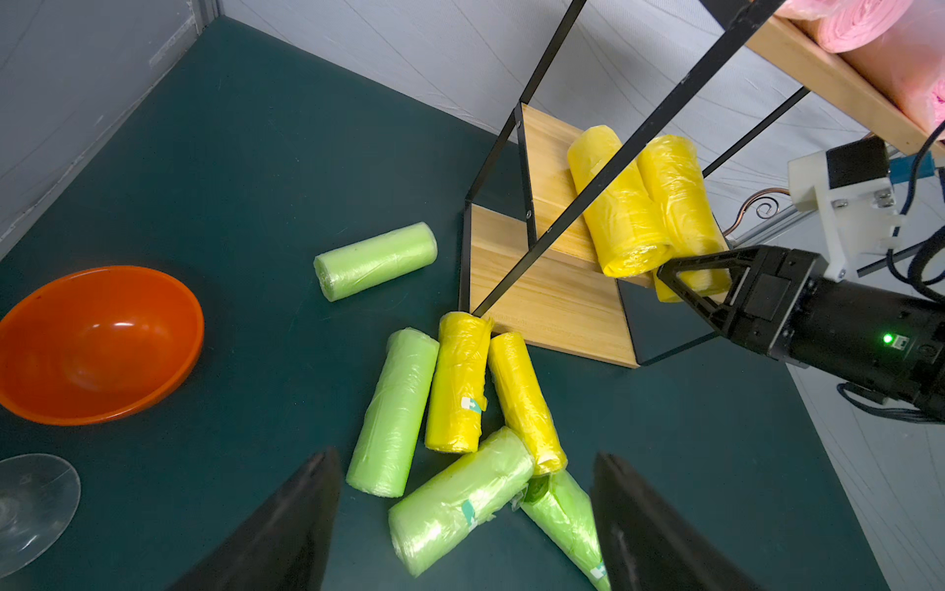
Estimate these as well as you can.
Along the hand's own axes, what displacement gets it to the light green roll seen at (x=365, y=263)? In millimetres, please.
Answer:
left: 112 millimetres, down: 55 millimetres and forward: 272 millimetres
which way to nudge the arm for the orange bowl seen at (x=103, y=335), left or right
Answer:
left
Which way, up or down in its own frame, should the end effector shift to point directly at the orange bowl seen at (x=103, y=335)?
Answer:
down
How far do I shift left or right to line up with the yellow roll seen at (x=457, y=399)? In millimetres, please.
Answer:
left: 10 millimetres
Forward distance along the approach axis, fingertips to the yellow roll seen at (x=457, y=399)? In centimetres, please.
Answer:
18.3 centimetres
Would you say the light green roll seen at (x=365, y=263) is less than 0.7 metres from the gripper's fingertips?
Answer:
yep
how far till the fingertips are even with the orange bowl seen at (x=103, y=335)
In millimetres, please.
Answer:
156 millimetres
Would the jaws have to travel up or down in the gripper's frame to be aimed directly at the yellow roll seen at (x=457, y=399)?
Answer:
down
